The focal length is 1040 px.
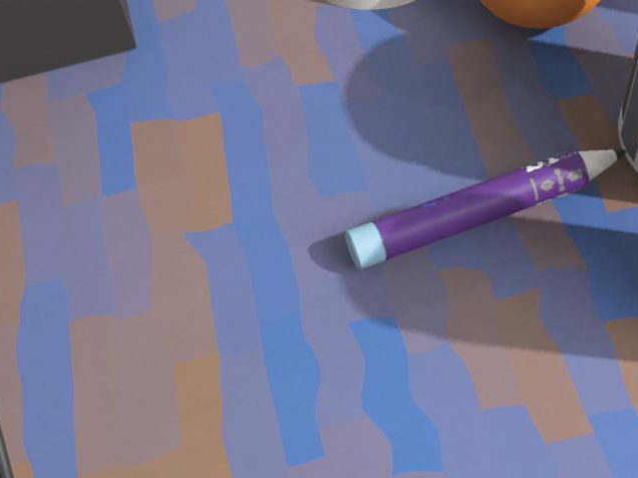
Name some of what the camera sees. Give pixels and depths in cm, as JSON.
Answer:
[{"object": "marker", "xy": [476, 205], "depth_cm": 46.4}]

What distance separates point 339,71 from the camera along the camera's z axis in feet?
1.754

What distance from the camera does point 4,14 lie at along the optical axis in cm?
51.3

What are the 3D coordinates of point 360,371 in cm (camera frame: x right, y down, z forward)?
(1.8, 5.7, 44.6)

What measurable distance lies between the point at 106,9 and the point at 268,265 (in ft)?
0.530

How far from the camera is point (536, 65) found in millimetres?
524

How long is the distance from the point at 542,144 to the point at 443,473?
17.1cm

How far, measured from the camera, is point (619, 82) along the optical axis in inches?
20.21

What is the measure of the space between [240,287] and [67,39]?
169mm

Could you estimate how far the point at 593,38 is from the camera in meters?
0.530

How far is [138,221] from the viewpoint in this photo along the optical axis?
498 mm

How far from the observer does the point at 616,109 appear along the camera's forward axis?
50.5 cm

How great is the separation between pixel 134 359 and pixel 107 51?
18.1 centimetres

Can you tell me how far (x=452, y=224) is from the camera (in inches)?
18.24

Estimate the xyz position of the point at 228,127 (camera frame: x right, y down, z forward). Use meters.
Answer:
(-0.045, -0.056, 0.522)
